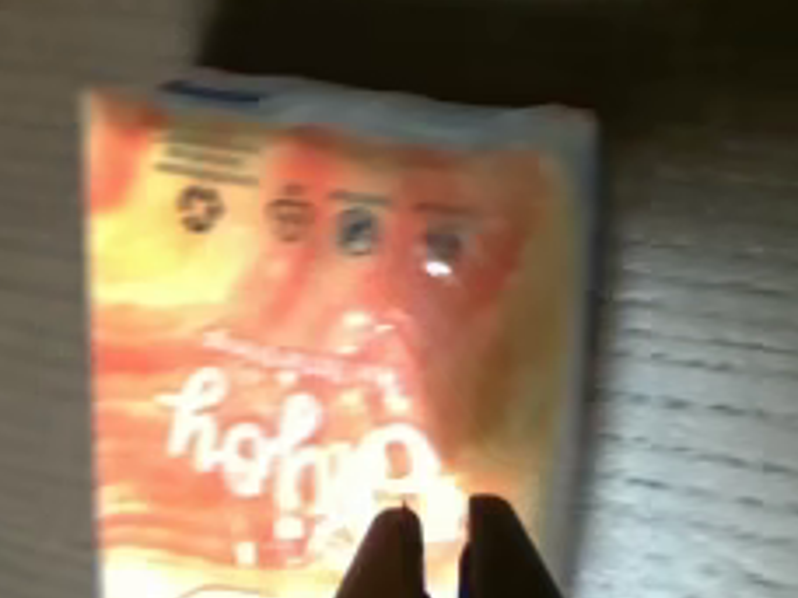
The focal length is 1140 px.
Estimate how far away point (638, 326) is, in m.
0.131
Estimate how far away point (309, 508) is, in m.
0.119
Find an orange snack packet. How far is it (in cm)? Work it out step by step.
Location: (337, 232)
Edge pixels: (97, 405), (576, 425)
Size in the image = √((576 - 97)² + (425 - 405)²) = 479 px
Real size ≈ 5.2 cm
Depth = focal length × real size / size in the image = 1140 × 5.2 / 479 = 12.4 cm
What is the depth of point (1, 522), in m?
0.165
